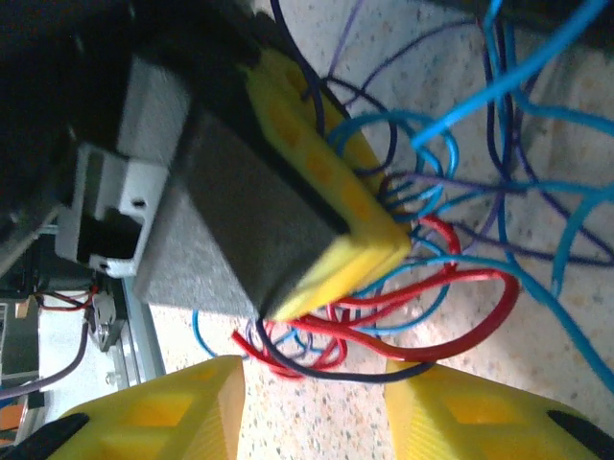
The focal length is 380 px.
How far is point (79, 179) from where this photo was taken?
0.074m

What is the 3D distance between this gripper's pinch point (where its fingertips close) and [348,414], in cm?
6.5

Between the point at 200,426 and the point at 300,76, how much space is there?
0.081 meters

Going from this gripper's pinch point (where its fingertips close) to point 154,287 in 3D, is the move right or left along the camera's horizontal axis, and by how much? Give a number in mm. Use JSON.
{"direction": "left", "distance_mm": 38}

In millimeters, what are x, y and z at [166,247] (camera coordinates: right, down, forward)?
(-30, 3, 80)

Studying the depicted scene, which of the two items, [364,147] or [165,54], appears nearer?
[165,54]

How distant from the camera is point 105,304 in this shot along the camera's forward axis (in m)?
0.389

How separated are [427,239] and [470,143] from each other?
0.033 metres

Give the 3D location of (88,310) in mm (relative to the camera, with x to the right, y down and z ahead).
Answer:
(-266, 92, 451)

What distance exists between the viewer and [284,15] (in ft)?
0.654

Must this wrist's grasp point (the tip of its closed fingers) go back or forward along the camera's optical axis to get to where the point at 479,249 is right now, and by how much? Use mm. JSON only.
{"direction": "forward", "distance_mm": 19}

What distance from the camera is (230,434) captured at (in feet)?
0.265

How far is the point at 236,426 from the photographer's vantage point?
0.281ft

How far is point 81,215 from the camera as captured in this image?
80mm

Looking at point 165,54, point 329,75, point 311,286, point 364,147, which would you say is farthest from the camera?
point 329,75

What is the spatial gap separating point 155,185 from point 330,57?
125 millimetres

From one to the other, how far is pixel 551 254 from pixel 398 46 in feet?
0.303

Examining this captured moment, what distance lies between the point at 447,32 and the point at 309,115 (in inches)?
2.82

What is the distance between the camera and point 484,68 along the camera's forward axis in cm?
11.5

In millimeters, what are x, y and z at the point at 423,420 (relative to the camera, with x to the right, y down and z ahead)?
(20, 32, 63)

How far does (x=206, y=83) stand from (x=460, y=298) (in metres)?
0.094

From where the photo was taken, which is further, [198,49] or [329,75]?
[329,75]

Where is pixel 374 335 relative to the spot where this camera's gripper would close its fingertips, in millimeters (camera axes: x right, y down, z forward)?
(23, 3, 45)

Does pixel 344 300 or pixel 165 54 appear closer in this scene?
pixel 165 54

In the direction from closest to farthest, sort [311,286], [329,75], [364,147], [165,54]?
[165,54] → [311,286] → [364,147] → [329,75]

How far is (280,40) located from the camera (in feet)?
0.315

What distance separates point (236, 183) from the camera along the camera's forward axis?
67 millimetres
